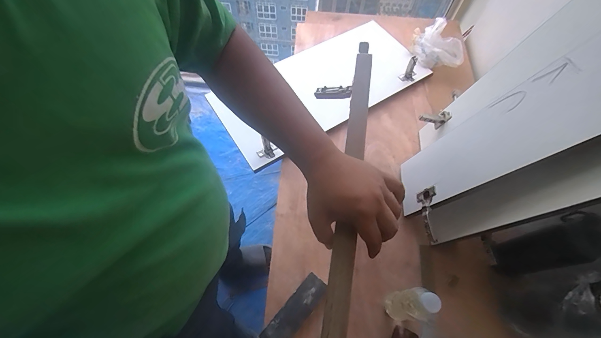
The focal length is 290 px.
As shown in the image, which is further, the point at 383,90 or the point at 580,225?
the point at 383,90

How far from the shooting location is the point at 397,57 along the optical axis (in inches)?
39.47

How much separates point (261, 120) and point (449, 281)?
58.4 cm

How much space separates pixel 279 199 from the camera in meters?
0.758

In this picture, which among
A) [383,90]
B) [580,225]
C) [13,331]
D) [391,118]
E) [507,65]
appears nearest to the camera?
[13,331]

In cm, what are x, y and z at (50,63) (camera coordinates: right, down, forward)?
(-14.1, -5.9, 16.1)

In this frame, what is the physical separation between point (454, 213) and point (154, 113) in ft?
1.917

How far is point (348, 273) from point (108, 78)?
12.09 inches

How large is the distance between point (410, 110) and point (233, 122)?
1.778ft

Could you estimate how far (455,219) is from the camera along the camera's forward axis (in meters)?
0.591

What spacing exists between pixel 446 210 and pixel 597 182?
245 mm

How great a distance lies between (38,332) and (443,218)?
0.641 m

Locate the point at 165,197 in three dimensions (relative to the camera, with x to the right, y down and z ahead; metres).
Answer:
(-0.125, 0.026, 0.265)

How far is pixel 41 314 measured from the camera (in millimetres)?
193

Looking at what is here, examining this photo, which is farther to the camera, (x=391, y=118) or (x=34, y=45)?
(x=391, y=118)

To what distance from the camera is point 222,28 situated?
0.353 m

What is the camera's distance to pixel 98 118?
19.0 cm

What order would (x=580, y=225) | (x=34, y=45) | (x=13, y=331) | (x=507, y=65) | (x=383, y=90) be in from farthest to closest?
(x=383, y=90) > (x=507, y=65) > (x=580, y=225) > (x=13, y=331) > (x=34, y=45)

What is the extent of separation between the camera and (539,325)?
1.759 feet

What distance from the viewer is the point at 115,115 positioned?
201 millimetres

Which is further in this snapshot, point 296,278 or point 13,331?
point 296,278

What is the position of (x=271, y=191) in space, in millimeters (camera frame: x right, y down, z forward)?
(-144, 111, 1440)

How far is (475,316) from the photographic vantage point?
629mm
